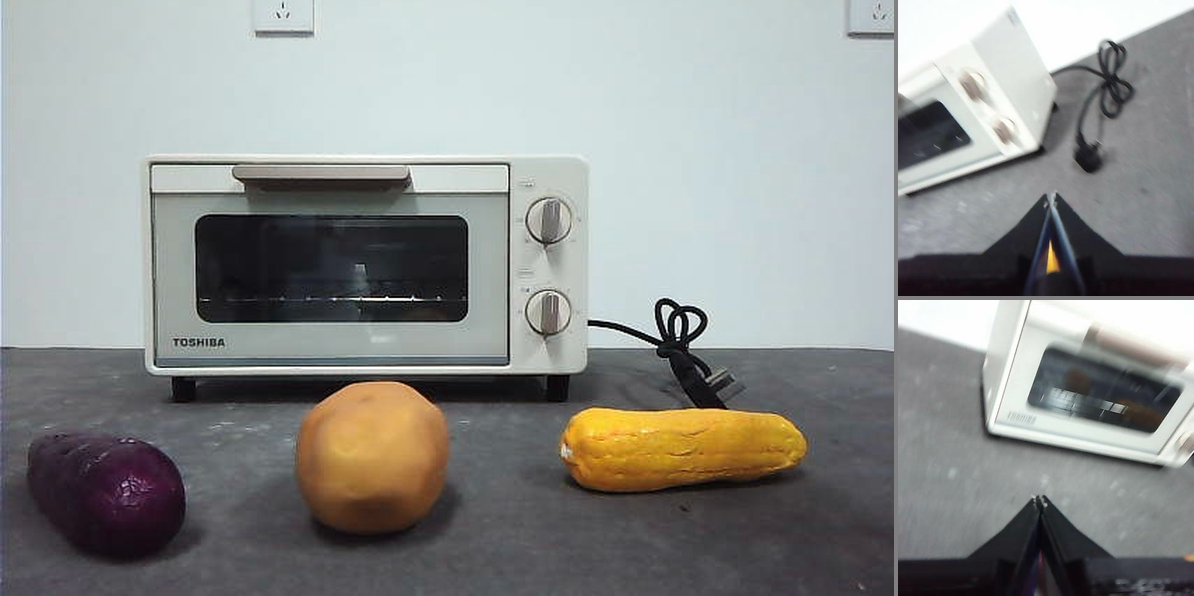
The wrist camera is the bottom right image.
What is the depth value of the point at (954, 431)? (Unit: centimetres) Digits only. 40.2
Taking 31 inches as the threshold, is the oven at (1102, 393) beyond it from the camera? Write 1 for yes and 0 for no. 0
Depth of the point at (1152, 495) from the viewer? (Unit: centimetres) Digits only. 44.9
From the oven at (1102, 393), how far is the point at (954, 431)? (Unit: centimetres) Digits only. 21.8
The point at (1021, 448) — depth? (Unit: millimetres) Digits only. 426
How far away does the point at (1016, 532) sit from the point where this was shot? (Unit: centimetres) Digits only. 9.3
